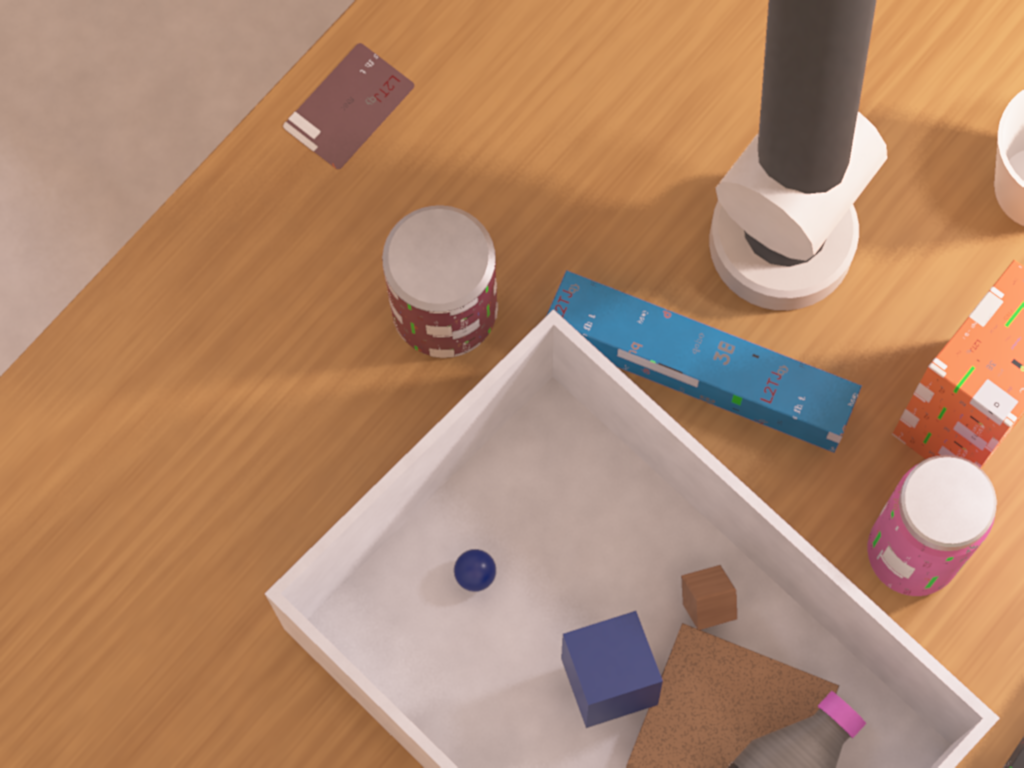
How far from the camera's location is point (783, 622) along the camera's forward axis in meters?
1.587

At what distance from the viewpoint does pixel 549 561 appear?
1.601 metres

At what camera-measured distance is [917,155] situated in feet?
5.530

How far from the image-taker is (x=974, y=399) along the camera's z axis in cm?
146.7

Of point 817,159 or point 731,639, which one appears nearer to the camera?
point 817,159

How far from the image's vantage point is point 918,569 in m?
1.516

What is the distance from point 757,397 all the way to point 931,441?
0.393 feet

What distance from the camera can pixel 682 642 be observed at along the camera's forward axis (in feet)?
5.124

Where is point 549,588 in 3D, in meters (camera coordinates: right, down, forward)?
(0.025, 0.138, 1.595)

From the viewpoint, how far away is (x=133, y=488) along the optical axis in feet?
5.319

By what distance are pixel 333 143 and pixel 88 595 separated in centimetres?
36.5

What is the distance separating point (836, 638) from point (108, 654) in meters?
0.489

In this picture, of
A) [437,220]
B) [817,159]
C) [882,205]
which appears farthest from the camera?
[882,205]

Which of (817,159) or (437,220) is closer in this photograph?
(817,159)

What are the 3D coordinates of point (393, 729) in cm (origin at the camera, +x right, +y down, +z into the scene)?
(-7.6, 22.2, 151.6)

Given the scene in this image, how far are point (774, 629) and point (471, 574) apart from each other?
0.207m

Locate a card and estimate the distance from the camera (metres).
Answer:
[349, 106], 1.700 metres

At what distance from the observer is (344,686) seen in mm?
1564

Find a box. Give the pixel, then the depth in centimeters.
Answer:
[973,381], 147.0 centimeters
